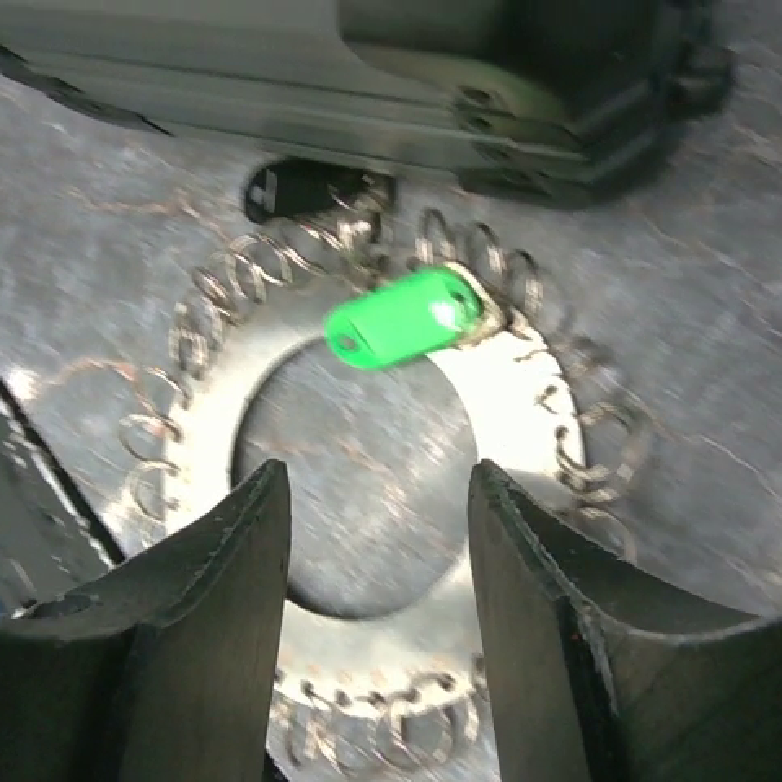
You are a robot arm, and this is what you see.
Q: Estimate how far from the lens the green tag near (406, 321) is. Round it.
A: Depth: 20 centimetres.
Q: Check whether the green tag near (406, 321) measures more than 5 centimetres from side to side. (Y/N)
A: N.
